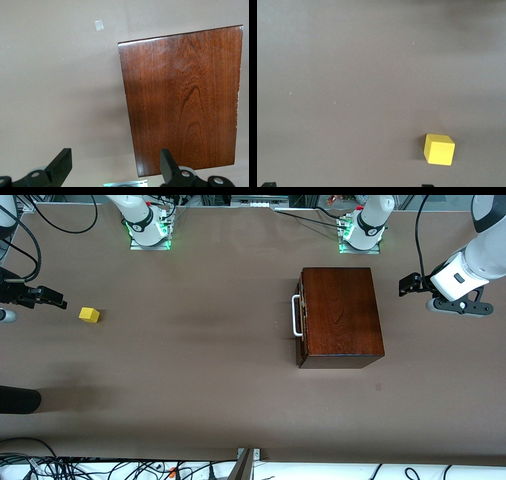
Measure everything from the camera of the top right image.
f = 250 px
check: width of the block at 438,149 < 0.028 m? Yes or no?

No

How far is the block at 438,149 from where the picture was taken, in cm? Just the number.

50.7

